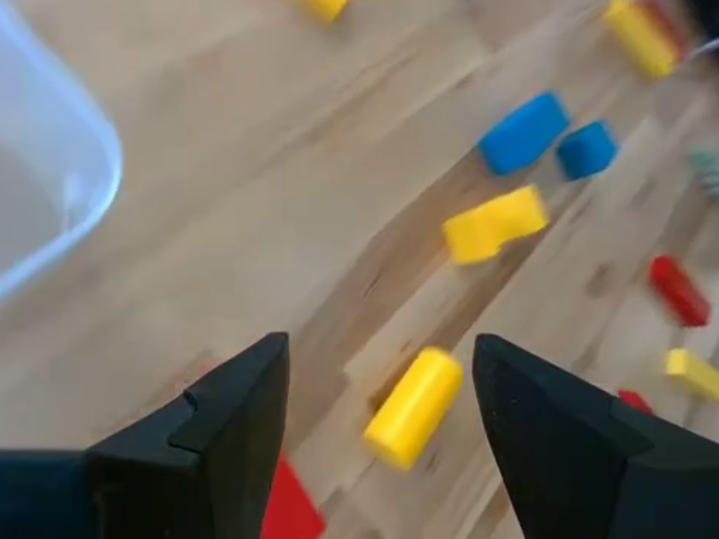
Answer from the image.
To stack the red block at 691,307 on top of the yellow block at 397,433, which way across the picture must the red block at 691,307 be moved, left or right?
left
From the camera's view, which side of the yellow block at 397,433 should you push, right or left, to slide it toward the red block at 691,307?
left
